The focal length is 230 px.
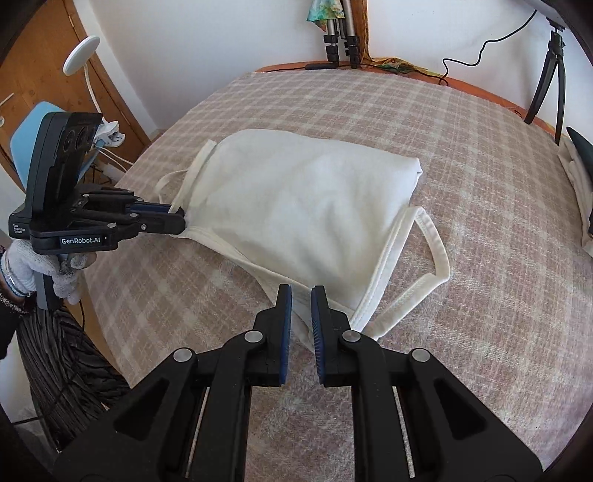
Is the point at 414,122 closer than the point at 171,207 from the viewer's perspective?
No

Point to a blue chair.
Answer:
(26, 130)

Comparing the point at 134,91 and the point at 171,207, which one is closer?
the point at 171,207

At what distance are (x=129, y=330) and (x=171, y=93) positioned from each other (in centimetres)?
115.7

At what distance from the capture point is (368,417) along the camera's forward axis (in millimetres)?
40

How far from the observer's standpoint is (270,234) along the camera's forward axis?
139 millimetres

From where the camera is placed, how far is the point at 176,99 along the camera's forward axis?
0.881 meters

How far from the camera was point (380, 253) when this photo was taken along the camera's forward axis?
0.114m

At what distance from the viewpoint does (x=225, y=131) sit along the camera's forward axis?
0.297 metres

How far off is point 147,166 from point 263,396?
380 millimetres

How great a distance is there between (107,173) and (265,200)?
78.8cm

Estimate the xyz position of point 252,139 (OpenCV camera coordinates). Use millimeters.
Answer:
(-46, -96, 215)

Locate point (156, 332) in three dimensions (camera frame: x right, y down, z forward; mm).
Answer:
(-115, 80, 147)

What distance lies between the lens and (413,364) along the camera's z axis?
0.058 m

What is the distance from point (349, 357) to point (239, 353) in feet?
0.118

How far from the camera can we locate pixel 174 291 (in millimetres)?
162

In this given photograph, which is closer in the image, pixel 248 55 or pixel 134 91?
pixel 248 55

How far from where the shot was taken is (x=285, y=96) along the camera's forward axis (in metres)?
0.318
